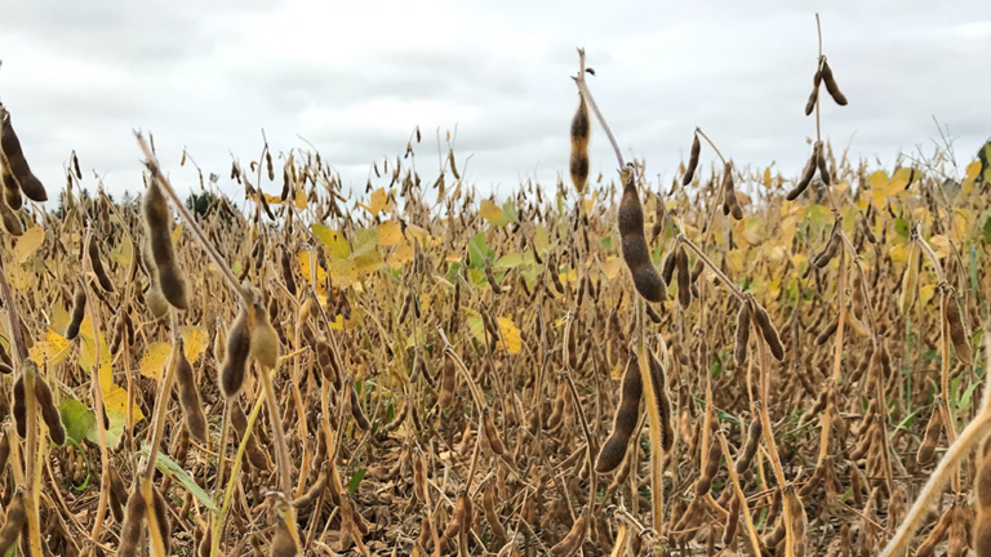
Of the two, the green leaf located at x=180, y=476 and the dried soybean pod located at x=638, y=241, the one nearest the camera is the dried soybean pod.
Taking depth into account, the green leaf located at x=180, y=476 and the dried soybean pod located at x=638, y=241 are 233 millimeters apart.
